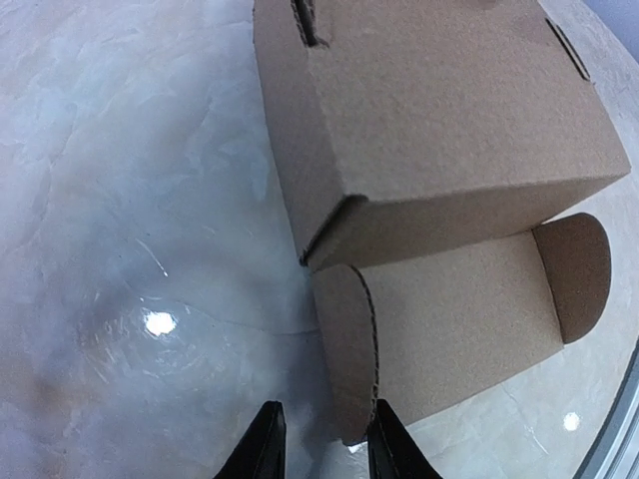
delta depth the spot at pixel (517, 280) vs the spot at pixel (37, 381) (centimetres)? approximately 4.1 centimetres
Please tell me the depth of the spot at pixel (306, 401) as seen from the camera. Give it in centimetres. approximately 10.8 centimetres
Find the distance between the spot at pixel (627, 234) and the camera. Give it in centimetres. approximately 16.5 centimetres
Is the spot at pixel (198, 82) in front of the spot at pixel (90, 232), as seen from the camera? no
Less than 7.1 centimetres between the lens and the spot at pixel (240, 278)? no
